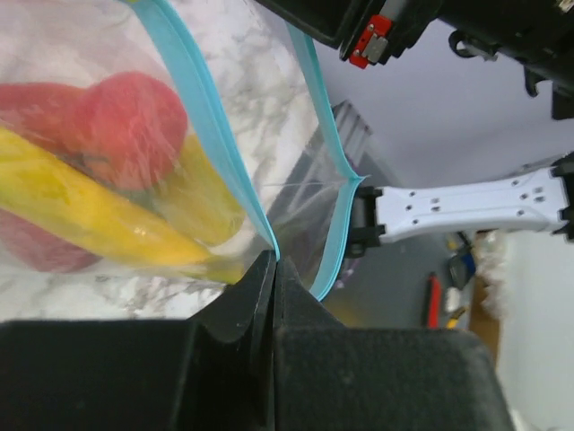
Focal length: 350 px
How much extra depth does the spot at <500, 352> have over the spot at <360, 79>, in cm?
By about 155.3 centimeters.

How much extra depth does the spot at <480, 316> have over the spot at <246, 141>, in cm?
By about 169.3 centimeters.

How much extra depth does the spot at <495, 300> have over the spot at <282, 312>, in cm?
By about 225.0 centimeters.

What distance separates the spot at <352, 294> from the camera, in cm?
The depth is 59.7 centimeters.

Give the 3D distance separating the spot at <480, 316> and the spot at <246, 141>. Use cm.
approx 223.9 centimeters

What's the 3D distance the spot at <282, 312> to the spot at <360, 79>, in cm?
They're about 65.0 centimeters apart.

